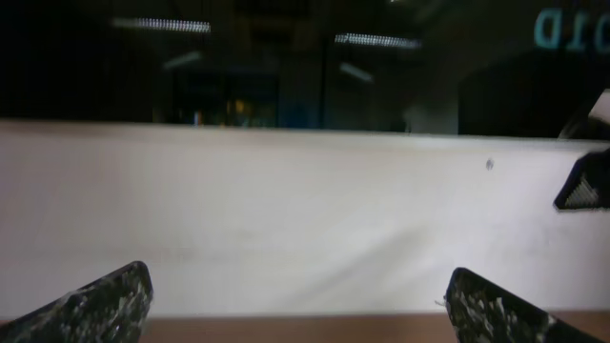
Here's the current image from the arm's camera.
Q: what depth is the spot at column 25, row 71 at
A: I'd say 628 mm.
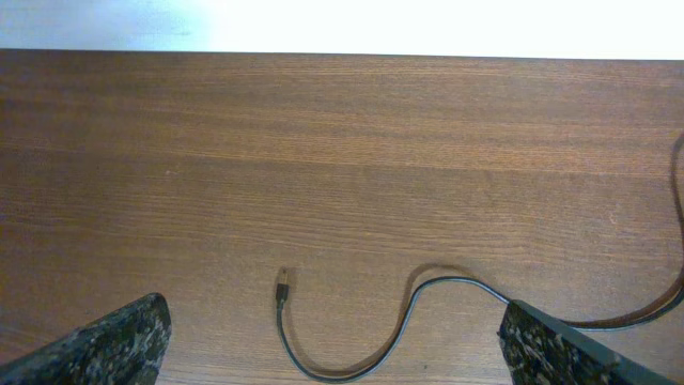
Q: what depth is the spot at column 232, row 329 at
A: I'd say 402 mm.
